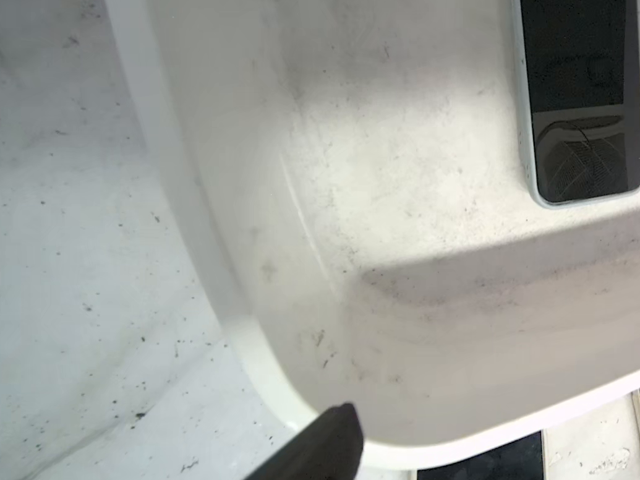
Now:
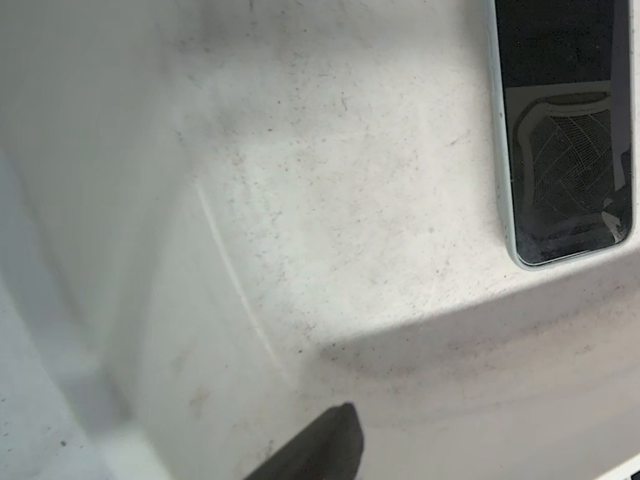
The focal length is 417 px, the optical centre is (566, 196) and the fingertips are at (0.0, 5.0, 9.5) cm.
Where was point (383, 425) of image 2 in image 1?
[418, 342]
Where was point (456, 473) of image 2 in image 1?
[485, 377]
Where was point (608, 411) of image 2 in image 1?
[624, 336]
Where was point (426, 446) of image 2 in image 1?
[457, 358]
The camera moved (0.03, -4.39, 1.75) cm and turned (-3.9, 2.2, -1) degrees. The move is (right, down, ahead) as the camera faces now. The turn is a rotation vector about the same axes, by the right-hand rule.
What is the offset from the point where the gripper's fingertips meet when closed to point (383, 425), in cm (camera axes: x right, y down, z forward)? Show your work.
Match in image 1: (418, 342)
Lens distortion: small
Corrected for the turn = (418, 342) rotated by (3.9, -2.2, 1) degrees = (401, 310)
Parallax in y = 310 − 425 = -115 px
Pixels from centre = 310 − 196 = 114 px
Depth = (focal length × move down − pixels from centre × move ahead) / parallax = (417 × (-4.39) − 114 × 1.75) / (-115) = (-1830.63 − 199.5) / (-115) = -2030.13 / (-115) = 17.7 cm
Right of the camera ≈ -7.8 cm
Down from the camera ≈ 9.2 cm
From the fingertips = (right, down, depth) − fingertips = (-7.8, 9.2, 17.7) − (0.0, 5.0, 9.5) = (-7.8, 4.2, 8.2) cm
Between the fingers? no
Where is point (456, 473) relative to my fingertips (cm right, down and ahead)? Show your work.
Match in image 1: (485, 377)
Lens distortion: small
Corrected for the turn = (485, 377) rotated by (3.9, -2.2, 1) degrees = (468, 344)
Parallax in y = 344 − 473 = -129 px
Pixels from centre = 344 − 196 = 148 px
Depth = (focal length × move down − pixels from centre × move ahead) / parallax = (417 × (-4.39) − 148 × 1.75) / (-129) = (-1830.63 − 259) / (-129) = -2089.63 / (-129) = 16.2 cm
Right of the camera ≈ -4.3 cm
Down from the camera ≈ 10.1 cm
From the fingertips = (right, down, depth) − fingertips = (-4.3, 10.1, 16.2) − (0.0, 5.0, 9.5) = (-4.3, 5.1, 6.7) cm
Between the fingers? no
